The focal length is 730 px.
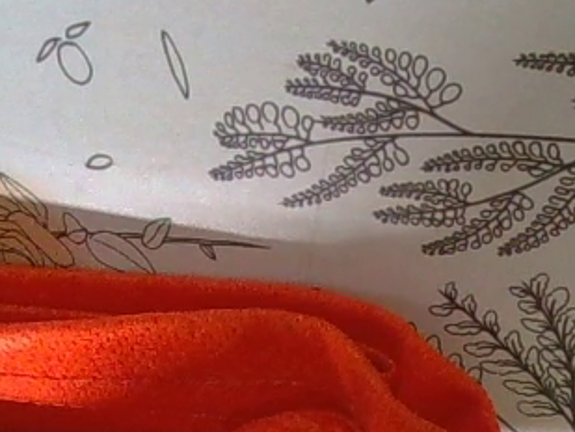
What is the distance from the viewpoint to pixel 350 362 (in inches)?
3.41

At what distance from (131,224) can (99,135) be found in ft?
0.04

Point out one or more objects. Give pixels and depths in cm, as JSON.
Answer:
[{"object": "shirt", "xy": [226, 377], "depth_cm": 9.5}]

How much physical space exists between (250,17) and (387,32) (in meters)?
0.02

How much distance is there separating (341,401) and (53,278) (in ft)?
0.15

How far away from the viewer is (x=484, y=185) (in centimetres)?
8.4

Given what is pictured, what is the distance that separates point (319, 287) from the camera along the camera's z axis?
0.321ft

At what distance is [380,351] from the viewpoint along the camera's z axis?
0.09m

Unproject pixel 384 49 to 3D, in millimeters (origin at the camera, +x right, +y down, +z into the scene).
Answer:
(11, -19, 82)

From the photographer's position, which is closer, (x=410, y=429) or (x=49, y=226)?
(x=410, y=429)

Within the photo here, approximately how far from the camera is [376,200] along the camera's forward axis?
0.293 feet

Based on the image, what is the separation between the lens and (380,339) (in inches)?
3.63

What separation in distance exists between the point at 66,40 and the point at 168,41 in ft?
0.05

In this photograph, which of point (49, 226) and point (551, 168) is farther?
point (49, 226)

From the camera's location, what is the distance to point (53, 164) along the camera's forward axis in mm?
105

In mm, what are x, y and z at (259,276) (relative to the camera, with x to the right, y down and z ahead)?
(-4, 8, 100)

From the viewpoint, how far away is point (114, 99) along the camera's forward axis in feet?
0.32
